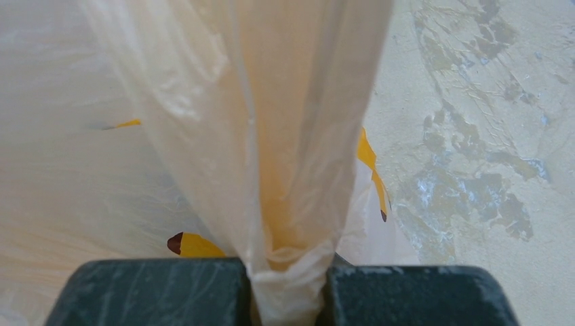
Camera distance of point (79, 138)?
0.242 metres.
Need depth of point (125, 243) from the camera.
0.223 metres.
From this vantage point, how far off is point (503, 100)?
0.269 metres.
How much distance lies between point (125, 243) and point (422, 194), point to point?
0.239 metres.
